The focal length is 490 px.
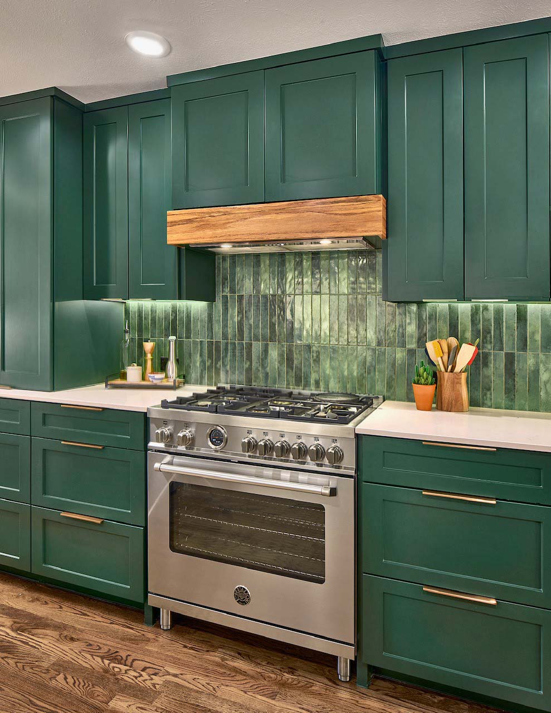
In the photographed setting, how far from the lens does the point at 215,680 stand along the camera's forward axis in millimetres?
1985

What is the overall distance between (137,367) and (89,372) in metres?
0.29

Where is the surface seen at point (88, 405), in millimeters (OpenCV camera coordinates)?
(-928, 242, 2418)

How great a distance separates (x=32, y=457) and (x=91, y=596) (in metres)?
0.80

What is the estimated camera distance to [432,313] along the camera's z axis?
2457 mm

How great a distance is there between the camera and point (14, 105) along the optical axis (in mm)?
2766

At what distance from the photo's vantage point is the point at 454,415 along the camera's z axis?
7.13 feet

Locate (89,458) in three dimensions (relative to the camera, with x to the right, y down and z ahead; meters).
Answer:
(-0.93, 0.51, 2.45)

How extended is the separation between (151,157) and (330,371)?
154 centimetres

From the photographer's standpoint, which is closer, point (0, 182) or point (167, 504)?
point (167, 504)

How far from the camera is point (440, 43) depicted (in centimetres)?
210

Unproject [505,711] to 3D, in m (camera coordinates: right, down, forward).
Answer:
(0.86, 1.33, 1.83)

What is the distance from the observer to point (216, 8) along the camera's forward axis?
1898 millimetres

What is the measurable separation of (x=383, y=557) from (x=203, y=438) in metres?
0.90

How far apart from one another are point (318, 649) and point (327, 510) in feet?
1.87

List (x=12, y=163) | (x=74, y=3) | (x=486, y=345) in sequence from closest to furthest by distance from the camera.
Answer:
1. (x=74, y=3)
2. (x=486, y=345)
3. (x=12, y=163)

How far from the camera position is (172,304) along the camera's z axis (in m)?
3.08

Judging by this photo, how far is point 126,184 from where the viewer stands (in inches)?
109

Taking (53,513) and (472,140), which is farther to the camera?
(53,513)

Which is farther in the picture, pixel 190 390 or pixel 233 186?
pixel 190 390

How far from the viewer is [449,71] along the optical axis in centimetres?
210

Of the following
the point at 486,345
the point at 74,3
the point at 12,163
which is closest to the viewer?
the point at 74,3

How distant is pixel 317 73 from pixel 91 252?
1.59 m
